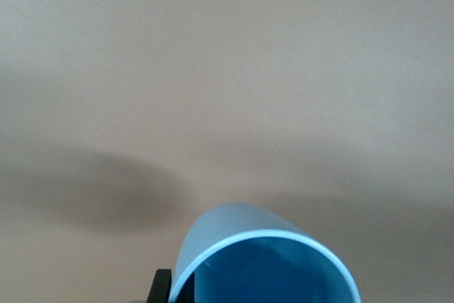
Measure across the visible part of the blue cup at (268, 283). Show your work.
True span ≈ 7.2 cm
Edges: (174, 280), (357, 287)
Span in the image = √((357 - 174)² + (287 - 280)²) = 183 px
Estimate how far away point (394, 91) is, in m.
0.310
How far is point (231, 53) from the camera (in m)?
0.292
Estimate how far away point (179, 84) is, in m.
0.296
